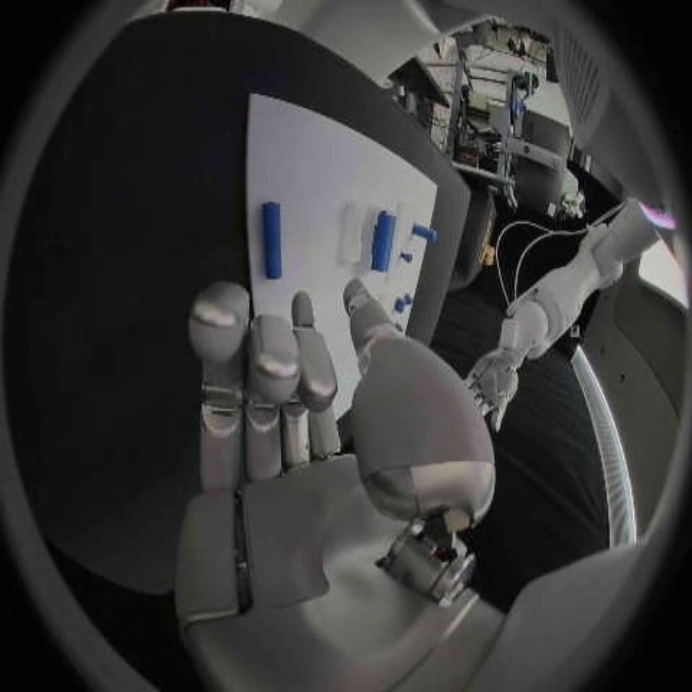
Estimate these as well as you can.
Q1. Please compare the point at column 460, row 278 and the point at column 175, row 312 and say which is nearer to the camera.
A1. The point at column 175, row 312.

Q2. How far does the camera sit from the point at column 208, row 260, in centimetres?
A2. Approximately 12.6 cm.

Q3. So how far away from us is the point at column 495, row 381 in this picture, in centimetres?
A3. Approximately 32.2 cm.

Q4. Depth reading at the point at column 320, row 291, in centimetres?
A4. Approximately 22.2 cm.

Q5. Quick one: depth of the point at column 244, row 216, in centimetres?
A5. Approximately 13.3 cm.

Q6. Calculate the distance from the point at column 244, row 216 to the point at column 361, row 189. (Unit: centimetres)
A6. Approximately 14.0 cm.

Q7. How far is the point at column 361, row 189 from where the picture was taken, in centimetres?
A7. Approximately 20.2 cm.

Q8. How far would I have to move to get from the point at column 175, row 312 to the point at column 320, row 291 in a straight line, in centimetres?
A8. Approximately 15.2 cm.

